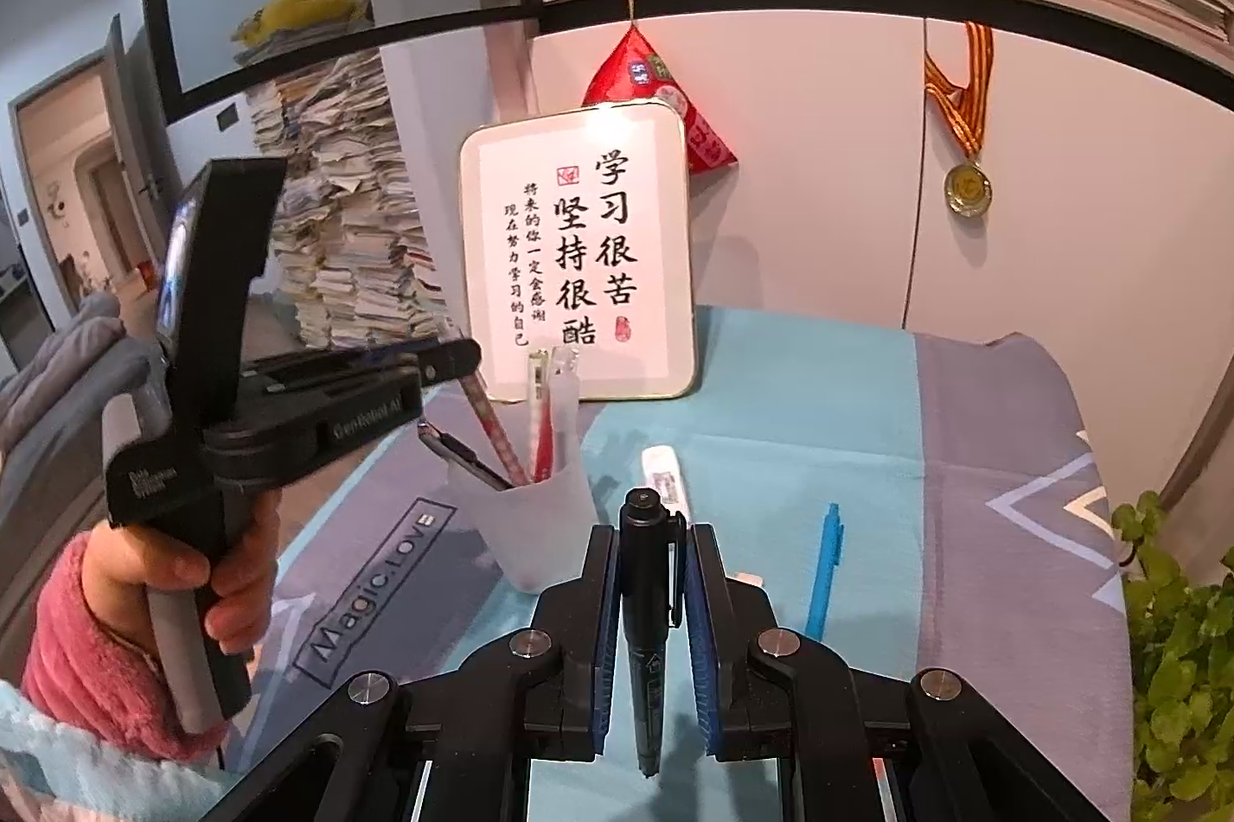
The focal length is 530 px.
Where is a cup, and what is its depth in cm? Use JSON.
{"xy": [536, 528], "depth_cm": 26.5}
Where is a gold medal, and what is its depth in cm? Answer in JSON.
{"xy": [968, 188], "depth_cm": 49.2}
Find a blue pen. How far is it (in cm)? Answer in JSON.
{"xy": [829, 547], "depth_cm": 29.8}
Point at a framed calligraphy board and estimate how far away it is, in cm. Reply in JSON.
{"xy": [575, 204], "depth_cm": 40.2}
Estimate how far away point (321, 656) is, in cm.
26.4
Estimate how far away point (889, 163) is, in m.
0.534
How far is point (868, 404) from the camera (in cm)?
40.1
